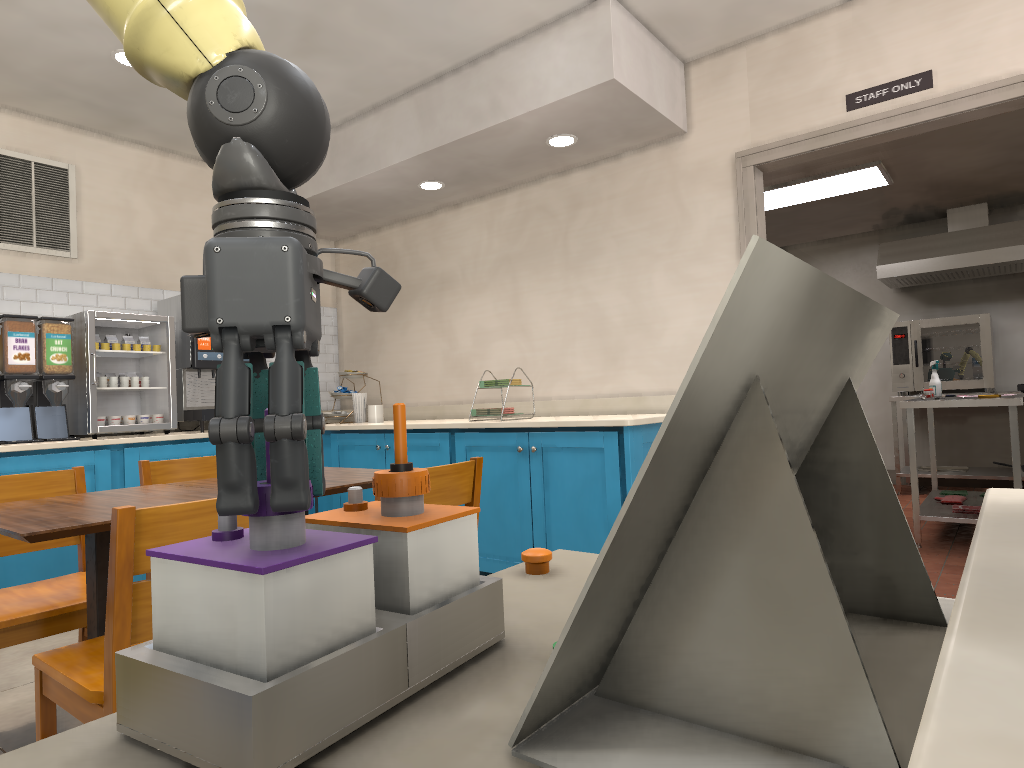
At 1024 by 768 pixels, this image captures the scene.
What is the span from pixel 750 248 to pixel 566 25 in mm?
3167

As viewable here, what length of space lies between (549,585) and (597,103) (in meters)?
2.882

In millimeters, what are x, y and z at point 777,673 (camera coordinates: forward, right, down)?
(352, 145, 158)

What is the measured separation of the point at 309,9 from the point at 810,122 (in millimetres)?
2386

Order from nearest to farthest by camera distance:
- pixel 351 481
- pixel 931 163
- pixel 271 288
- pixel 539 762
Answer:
pixel 539 762 < pixel 271 288 < pixel 351 481 < pixel 931 163

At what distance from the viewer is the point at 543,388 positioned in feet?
13.375

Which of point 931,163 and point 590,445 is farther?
point 931,163

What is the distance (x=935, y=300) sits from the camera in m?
6.296

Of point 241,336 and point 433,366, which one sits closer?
point 241,336

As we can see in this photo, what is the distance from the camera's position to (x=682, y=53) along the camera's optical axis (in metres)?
3.386

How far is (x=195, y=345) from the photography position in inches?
153.71

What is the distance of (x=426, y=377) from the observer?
4.724 metres

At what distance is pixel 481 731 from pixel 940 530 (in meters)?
5.020

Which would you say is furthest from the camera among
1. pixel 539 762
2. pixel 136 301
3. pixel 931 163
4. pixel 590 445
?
pixel 931 163

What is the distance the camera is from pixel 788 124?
3.162 metres

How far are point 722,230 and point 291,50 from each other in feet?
7.739

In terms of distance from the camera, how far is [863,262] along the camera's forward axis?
21.918ft

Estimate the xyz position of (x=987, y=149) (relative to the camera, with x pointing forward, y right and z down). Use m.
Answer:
(4.455, 3.287, -1.621)

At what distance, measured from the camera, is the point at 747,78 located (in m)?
3.283

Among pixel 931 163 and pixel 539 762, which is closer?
pixel 539 762

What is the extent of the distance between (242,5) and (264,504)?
327 mm

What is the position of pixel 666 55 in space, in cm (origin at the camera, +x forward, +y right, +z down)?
(331.3, 79.4, -168.9)

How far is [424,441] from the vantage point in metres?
3.704
